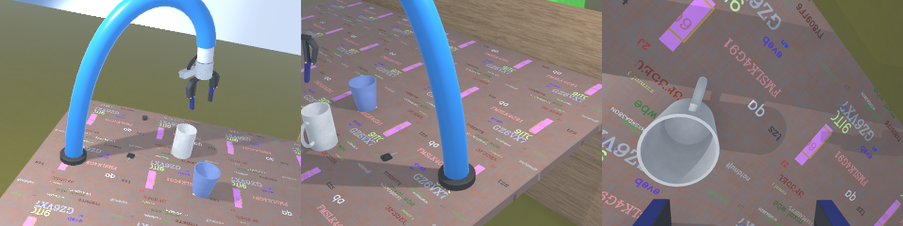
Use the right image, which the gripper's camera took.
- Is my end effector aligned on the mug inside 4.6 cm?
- Nope.
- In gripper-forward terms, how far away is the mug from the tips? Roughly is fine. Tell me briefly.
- 18 cm.
